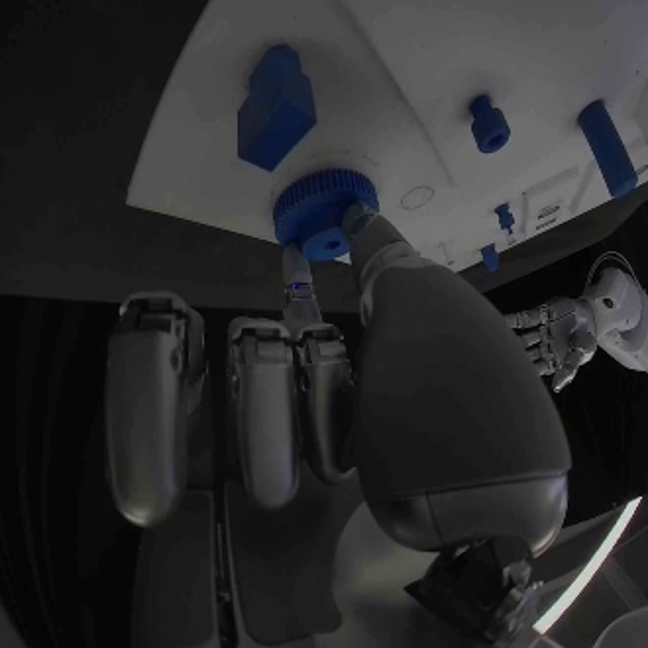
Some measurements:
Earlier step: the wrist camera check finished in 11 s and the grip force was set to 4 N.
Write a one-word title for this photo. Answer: Grasping
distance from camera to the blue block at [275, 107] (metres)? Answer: ~0.058m.
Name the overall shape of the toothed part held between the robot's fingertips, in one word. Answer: Round
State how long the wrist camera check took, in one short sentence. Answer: The wrist camera check took 11 s.
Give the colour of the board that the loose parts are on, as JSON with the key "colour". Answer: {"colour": "white"}
